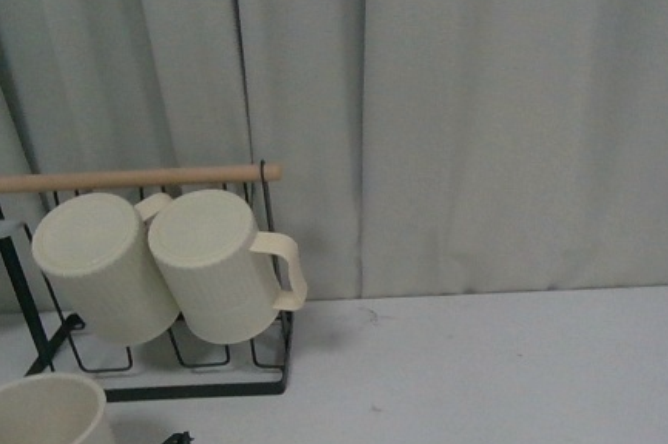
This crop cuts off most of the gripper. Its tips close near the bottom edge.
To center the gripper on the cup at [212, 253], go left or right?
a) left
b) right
a)
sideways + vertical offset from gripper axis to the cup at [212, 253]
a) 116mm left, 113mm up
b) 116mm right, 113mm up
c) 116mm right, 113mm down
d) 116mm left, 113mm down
d)
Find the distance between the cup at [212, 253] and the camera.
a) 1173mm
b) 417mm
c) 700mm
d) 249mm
b)
